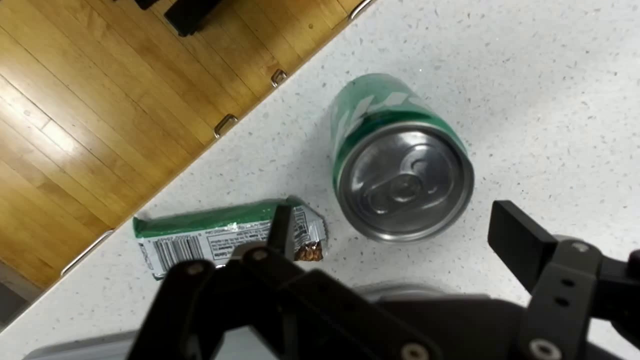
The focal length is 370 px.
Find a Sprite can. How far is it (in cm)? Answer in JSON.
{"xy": [403, 169], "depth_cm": 14.2}
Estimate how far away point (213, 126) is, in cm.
112.8
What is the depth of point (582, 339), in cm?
7.2
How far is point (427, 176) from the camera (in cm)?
14.3
